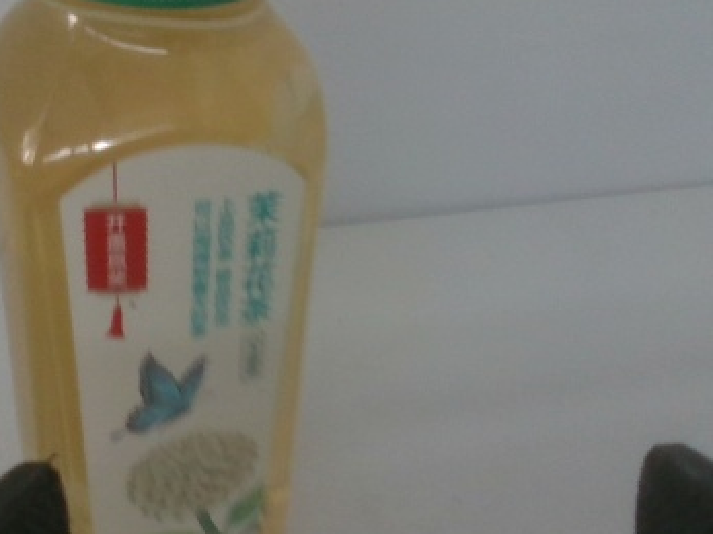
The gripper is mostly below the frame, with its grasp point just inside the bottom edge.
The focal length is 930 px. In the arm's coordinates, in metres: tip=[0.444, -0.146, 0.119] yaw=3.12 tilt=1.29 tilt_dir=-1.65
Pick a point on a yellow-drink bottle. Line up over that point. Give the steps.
Yellow-drink bottle: at (165, 268)
Spot straight below the gripper: below the picture
Gap right in the picture: about -0.031 m
Gap up in the picture: about 0.070 m
Picture right, in the arm's axes = (cos(yaw), sin(yaw)) = (cos(3.12), sin(3.12)) = (-1.000, 0.022)
Picture up, in the arm's axes = (-sin(yaw), cos(yaw)) = (-0.022, -1.000)
Move = gap right * picture right + gap up * picture up = -0.031 * (-1.000, 0.022) + 0.070 * (-0.022, -1.000) = (0.029, -0.071) m
Target = tip + move = (0.444, -0.146) + (0.029, -0.071) = (0.473, -0.217) m
Length of the move = sqrt(0.029^2 + (-0.071)^2) = 0.077 m
Lined up already (within 0.02 m)? 0.077 >= 0.02, so no
